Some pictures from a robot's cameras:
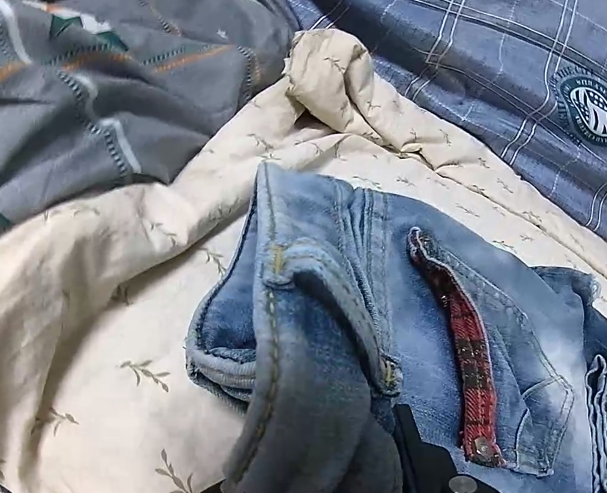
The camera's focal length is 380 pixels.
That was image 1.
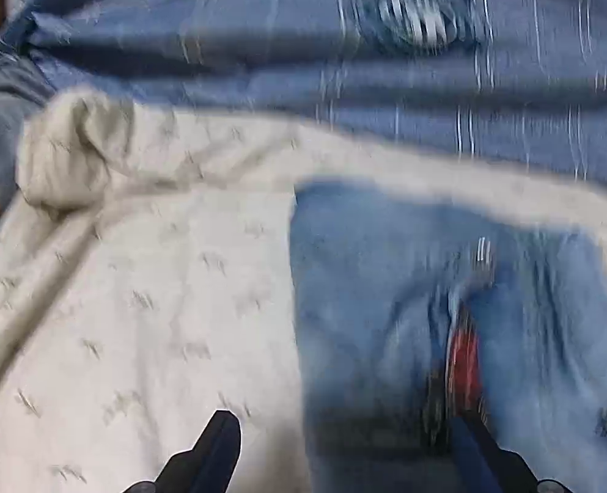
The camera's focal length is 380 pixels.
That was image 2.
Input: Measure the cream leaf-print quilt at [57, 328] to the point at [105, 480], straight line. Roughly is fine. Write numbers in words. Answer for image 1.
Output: seven centimetres
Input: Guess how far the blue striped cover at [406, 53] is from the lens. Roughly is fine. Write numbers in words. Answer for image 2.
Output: thirty-six centimetres
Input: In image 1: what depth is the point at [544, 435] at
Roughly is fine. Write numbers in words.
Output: fourteen centimetres
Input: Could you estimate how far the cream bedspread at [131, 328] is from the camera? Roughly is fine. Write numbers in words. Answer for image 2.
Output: twenty centimetres
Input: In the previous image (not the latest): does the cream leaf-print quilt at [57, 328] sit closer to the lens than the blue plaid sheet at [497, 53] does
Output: yep
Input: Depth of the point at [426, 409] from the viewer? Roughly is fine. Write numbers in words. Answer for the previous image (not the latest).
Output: thirteen centimetres
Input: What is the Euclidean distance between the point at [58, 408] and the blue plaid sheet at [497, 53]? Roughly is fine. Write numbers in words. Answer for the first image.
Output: fifty-eight centimetres
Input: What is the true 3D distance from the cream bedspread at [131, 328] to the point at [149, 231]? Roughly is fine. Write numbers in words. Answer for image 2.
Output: nine centimetres
